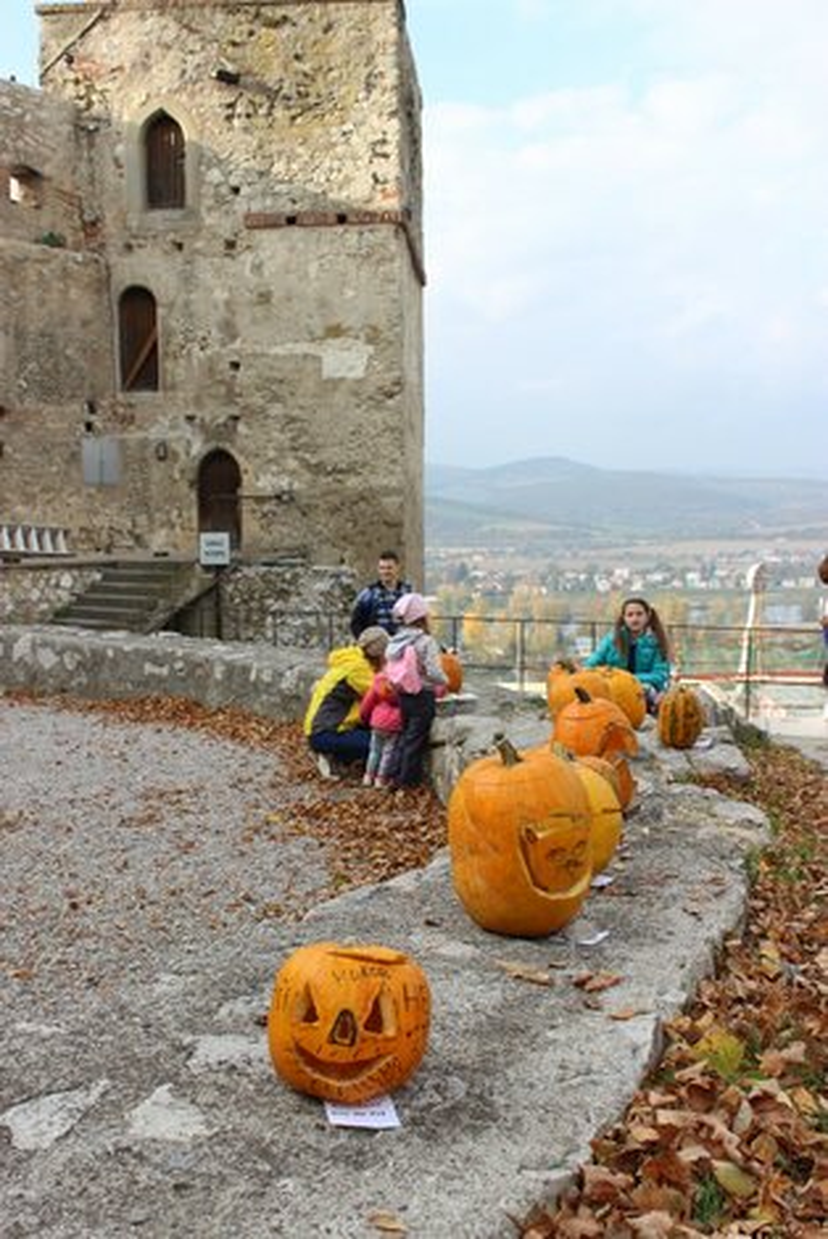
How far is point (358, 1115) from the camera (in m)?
3.15
